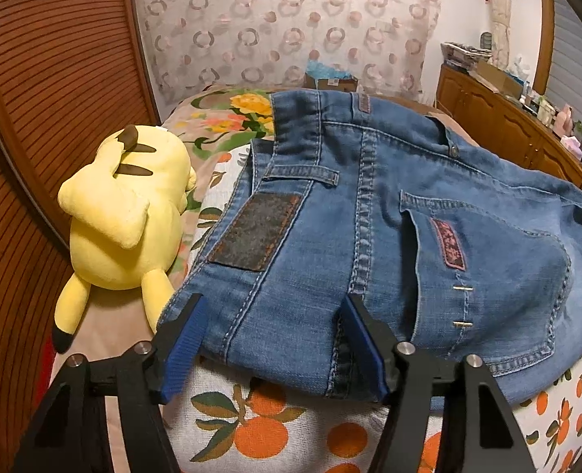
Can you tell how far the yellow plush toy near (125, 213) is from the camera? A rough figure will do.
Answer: Roughly 0.31 meters from the viewpoint.
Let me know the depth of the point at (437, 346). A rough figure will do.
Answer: Its depth is about 0.10 meters.
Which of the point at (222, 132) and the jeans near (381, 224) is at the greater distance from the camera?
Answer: The point at (222, 132) lies farther out.
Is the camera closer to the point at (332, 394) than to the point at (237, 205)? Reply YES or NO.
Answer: YES
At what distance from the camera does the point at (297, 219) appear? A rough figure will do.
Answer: It's about 0.15 meters away.
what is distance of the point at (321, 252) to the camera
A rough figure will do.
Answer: About 0.14 meters.
